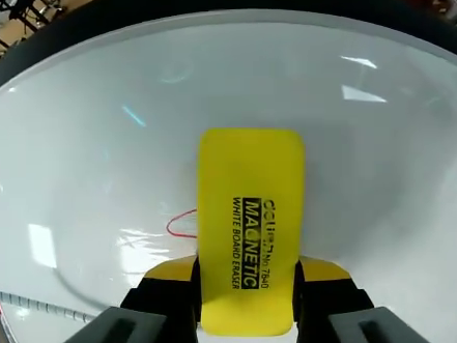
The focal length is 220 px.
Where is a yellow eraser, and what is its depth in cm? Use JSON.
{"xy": [249, 168], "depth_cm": 9.0}
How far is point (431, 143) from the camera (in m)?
0.129
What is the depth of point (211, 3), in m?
0.142
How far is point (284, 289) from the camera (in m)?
0.088
